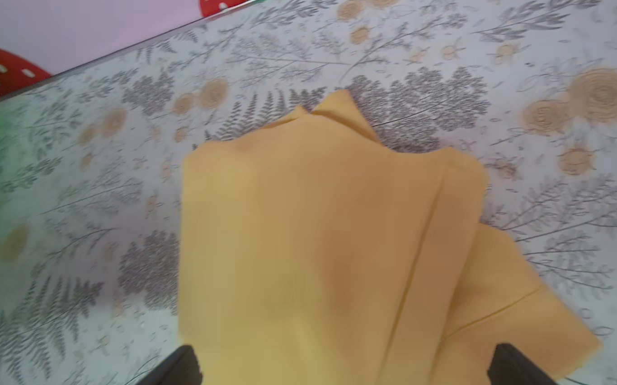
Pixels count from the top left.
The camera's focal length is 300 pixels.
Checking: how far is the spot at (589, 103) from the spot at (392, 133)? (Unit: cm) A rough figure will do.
15 centimetres.
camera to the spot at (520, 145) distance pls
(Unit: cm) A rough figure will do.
22 centimetres.
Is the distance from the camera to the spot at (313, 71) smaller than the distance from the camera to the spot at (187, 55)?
Yes.
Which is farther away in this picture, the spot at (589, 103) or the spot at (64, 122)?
The spot at (64, 122).
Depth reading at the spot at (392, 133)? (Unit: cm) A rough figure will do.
26 centimetres.
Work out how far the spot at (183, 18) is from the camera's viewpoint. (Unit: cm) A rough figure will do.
46 centimetres.
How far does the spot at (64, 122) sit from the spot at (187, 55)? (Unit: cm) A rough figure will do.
20 centimetres.
